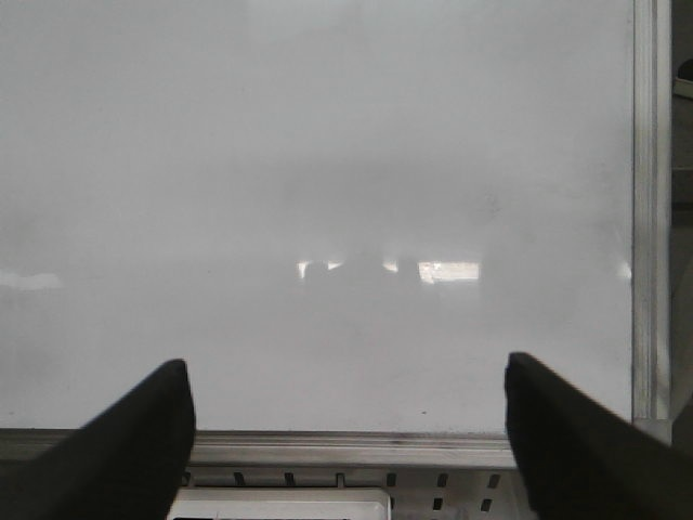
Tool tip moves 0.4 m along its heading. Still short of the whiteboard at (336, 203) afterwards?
No.
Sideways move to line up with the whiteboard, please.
0.006 m to the left.
